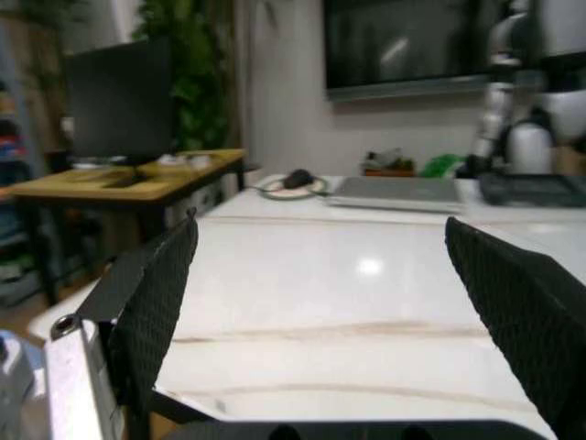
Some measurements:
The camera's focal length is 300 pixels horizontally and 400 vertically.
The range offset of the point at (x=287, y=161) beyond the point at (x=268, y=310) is 8.1 ft.
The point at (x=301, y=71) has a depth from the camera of 8.7 ft.
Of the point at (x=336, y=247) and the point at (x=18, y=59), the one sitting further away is the point at (x=18, y=59).
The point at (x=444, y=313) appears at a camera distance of 1.3 ft.
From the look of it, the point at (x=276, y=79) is 9.2 ft from the camera.
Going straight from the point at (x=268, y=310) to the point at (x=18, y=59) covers 9.3 ft.
